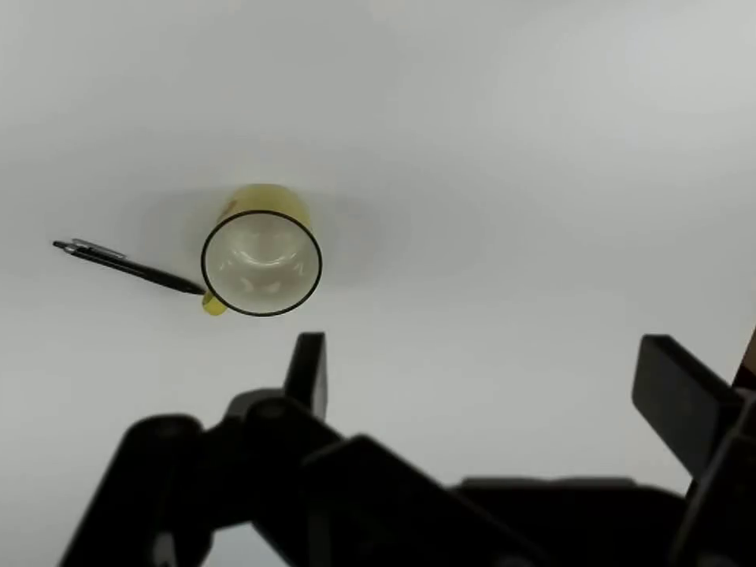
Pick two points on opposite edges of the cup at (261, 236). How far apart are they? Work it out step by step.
Physical size: about 11.6 cm
Edge pixels: (261, 184), (261, 316)
Size in pixels = 316 - 184 = 132 px
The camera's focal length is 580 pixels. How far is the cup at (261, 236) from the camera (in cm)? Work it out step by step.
Depth = focal length * physical size / size in pixels = 580 * 11.6 / 132 = 51.0 cm
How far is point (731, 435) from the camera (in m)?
0.101
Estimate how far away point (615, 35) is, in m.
0.512
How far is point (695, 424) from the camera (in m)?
0.132
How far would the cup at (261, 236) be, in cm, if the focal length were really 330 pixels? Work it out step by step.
Depth = focal length * physical size / size in pixels = 330 * 11.6 / 132 = 29.0 cm
